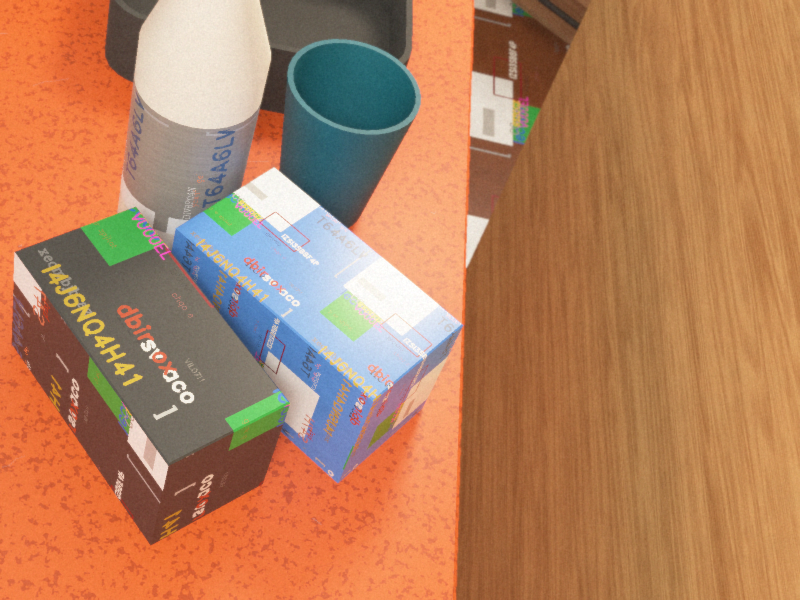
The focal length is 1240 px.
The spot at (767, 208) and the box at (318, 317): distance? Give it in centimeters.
Approximately 22.3 centimetres.
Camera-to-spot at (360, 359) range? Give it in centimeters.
Approximately 55.8 centimetres.
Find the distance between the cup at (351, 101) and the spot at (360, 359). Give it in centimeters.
Approximately 19.4 centimetres.
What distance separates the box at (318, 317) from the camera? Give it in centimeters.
Approximately 56.7 centimetres.
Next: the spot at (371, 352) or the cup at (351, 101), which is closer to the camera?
The spot at (371, 352).
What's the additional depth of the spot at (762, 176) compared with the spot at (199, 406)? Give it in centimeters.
Approximately 8.8 centimetres.
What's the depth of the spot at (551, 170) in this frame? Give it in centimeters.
Approximately 100.6 centimetres.
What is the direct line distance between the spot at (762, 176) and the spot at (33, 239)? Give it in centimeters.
Approximately 37.3 centimetres.
